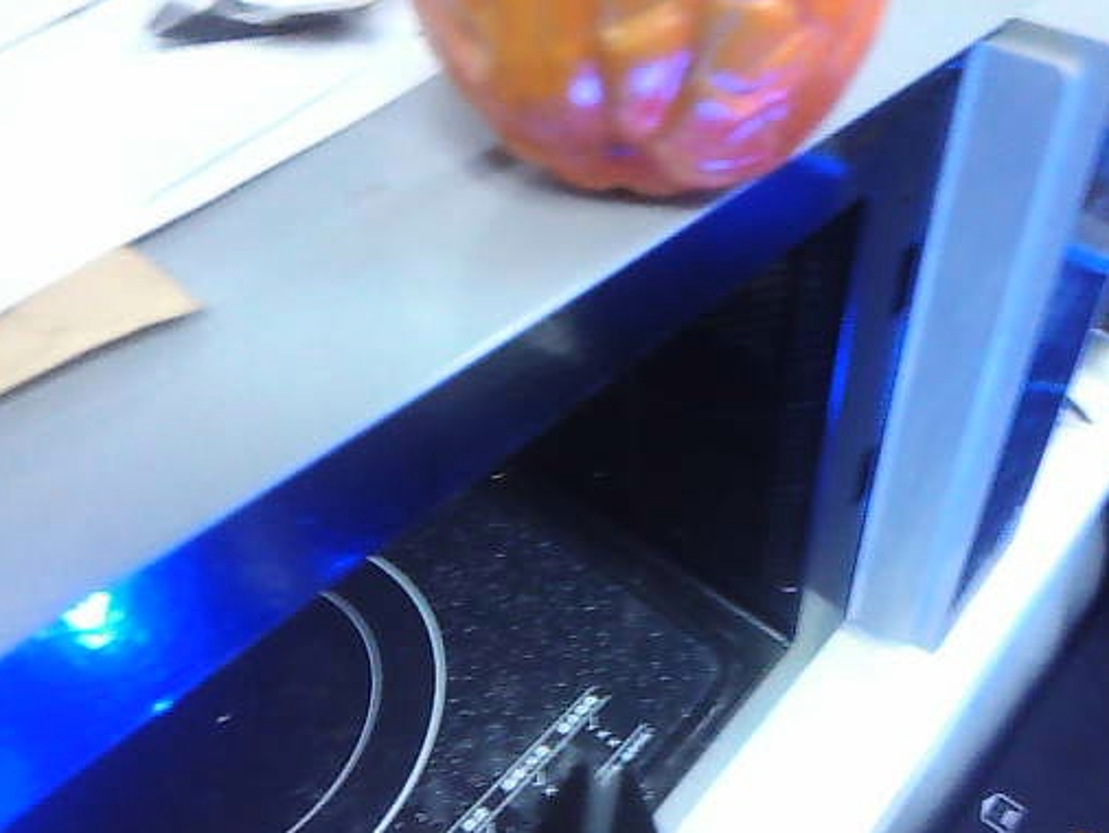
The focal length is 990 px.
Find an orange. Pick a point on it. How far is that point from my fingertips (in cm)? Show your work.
Where the fingertips would meet: at (603, 785), depth ≈ 9.5 cm
Orange: at (643, 7), depth ≈ 12.9 cm
Ahead = object depth - fingertip depth = 12.9 - 9.5 = 3.4 cm
Right of the fingertips ≈ 0.2 cm
Down from the fingertips ≈ -8.7 cm
Straight-line distance = sqrt(ahead^2 + right^2 + down^2) = sqrt(3.4^2 + 0.2^2 + (-8.7)^2) = 9.3 cm
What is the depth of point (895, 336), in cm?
29.8
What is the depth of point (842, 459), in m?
0.315
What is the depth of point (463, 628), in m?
0.360
